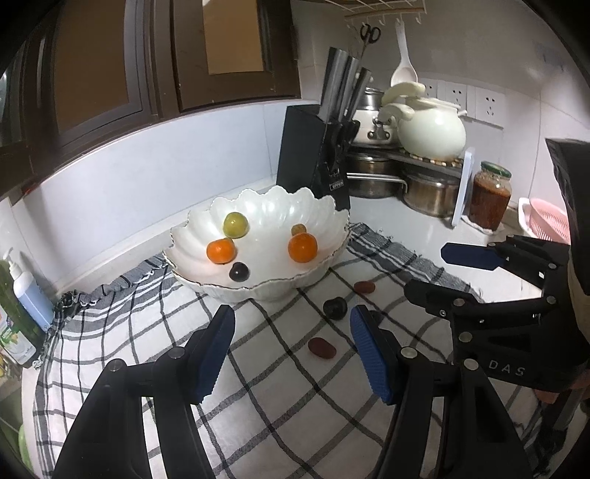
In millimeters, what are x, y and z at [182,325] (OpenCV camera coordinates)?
(-147, 101, 267)

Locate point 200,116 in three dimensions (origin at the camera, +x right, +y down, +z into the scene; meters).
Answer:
(-0.183, -0.264, 0.366)

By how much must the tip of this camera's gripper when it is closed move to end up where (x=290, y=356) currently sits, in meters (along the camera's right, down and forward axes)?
(-0.002, 0.080, 0.096)

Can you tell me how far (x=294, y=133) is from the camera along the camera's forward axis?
1.280 feet

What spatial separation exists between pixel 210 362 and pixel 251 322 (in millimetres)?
196

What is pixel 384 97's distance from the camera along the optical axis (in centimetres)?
38.0

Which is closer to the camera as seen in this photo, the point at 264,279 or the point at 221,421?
the point at 221,421

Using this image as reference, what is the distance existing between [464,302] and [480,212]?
0.444 m

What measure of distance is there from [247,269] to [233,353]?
12.3 cm

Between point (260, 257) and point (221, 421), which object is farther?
point (260, 257)

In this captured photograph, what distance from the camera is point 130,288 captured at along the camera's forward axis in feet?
1.089

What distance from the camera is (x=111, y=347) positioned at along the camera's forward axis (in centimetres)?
22.8

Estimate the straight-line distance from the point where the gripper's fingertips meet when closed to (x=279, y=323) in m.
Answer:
0.145

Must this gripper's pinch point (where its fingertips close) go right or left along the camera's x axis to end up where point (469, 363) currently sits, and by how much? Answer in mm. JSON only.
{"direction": "right", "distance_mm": 67}

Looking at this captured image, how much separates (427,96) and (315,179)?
16.65 inches

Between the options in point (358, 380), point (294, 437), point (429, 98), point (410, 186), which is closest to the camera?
point (294, 437)

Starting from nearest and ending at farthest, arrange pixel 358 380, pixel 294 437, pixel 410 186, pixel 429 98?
1. pixel 294 437
2. pixel 358 380
3. pixel 429 98
4. pixel 410 186

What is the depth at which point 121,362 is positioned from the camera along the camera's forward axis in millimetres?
62

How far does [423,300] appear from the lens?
0.129m

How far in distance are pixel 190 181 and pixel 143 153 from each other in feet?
0.390

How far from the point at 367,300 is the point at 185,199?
15.39 inches

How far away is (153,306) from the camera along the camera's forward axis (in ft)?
0.972

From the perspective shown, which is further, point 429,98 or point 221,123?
point 221,123

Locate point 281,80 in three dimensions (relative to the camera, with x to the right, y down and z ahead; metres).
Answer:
(-0.029, -0.472, 0.502)

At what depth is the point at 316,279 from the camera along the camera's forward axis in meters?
0.290

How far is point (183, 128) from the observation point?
35.5cm

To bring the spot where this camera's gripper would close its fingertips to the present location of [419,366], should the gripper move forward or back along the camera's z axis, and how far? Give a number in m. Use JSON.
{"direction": "back", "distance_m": 0.066}
